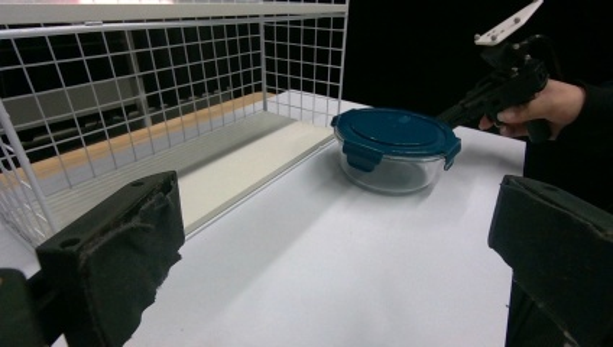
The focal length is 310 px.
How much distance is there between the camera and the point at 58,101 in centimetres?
37.6

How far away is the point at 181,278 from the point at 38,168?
10.86 inches

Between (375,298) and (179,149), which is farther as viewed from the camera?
(179,149)

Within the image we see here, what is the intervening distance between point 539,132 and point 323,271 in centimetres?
36.0

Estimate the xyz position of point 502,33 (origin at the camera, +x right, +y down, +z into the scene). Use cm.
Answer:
(23.5, -16.8, 37.3)

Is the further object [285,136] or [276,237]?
[285,136]

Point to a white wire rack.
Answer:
(145,87)

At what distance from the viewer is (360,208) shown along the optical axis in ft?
1.181

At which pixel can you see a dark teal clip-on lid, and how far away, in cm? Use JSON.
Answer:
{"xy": [393, 133], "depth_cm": 38.3}

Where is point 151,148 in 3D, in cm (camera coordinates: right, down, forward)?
(-21.8, -3.6, 43.8)

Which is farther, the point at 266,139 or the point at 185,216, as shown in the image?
the point at 266,139

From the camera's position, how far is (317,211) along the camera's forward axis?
35.2 cm

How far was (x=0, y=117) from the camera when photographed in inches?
6.73

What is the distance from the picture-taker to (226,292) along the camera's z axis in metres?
0.252

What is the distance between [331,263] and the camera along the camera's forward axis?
0.934ft

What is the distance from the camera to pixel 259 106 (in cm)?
64.7

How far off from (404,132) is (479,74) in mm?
414

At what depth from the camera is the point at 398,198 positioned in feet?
1.248

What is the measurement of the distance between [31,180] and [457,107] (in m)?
0.449
